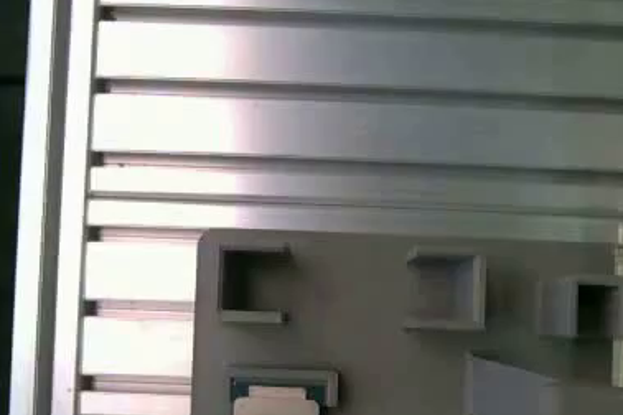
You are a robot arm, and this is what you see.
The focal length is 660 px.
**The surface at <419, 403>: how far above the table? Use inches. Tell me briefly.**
Its height is 0.0 inches.

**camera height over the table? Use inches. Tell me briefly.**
The camera is at 13.5 inches.

